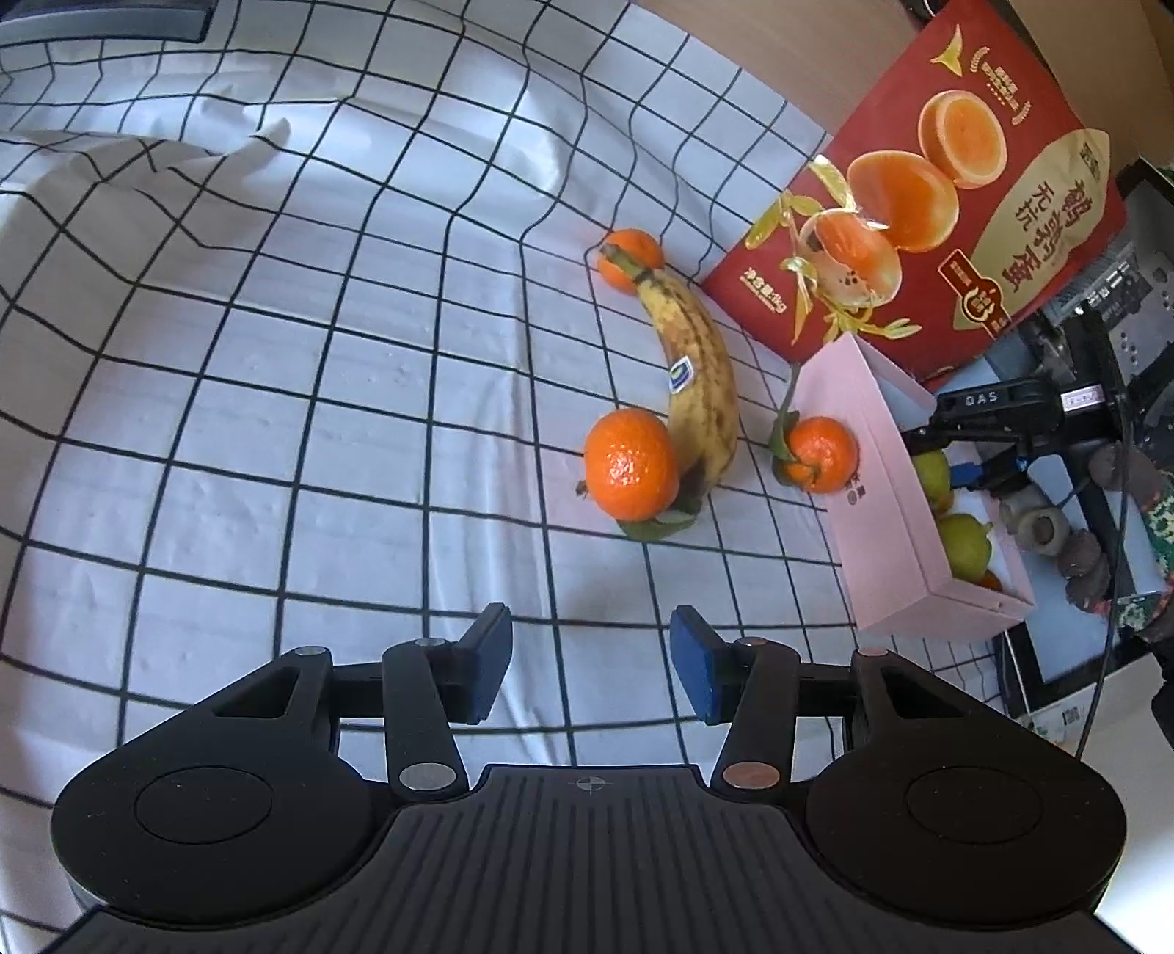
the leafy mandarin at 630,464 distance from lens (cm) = 20
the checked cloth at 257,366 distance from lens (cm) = 18
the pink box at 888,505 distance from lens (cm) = 29
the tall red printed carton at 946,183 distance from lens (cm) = 28
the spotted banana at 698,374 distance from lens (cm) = 27
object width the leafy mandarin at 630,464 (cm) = 3
